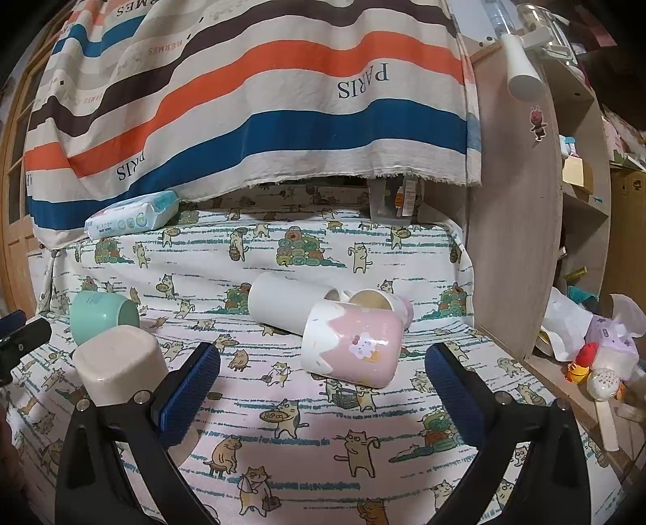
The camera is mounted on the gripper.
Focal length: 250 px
Would a 6 inches gap between the fingers be too small for the pink cup at [351, 343]? Yes or no? No
In the image, should the cat-print cloth at [292, 447] move up or down to reach the white cup at [281, 301]? Up
The cat-print cloth at [292, 447] doesn't move. Which direction in the frame, up or down, does the pink cup at [351, 343] have to travel to reach it? Down
hey, quick one: if someone slid the cat-print cloth at [292, 447] over to the white cup at [281, 301], would it be getting closer to the camera or farther from it? Farther
